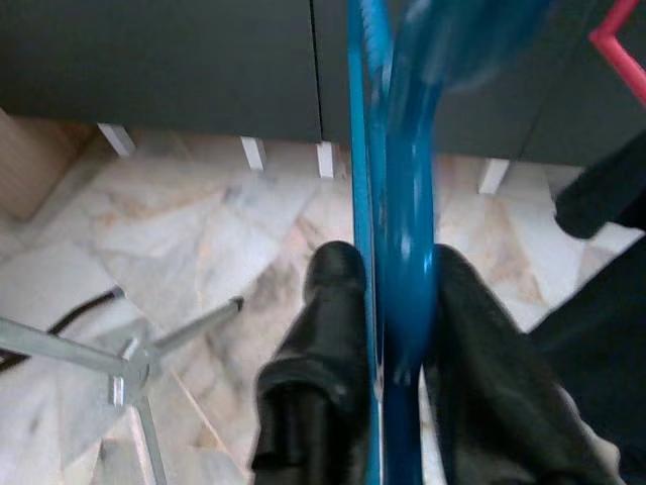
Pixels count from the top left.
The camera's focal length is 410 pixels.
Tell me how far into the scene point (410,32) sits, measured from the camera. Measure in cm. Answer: 6.9 centimeters
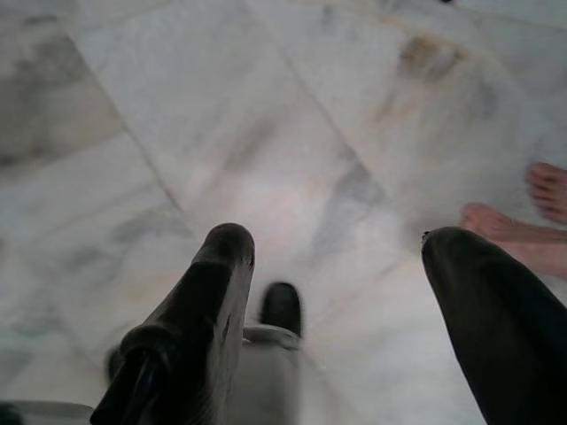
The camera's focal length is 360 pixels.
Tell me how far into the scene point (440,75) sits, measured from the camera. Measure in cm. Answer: 67.2 centimeters
